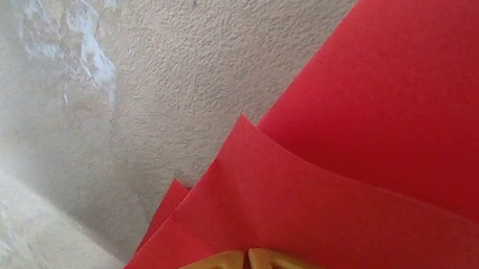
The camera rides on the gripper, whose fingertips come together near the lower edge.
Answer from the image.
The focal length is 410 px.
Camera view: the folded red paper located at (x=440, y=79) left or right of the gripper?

Right.

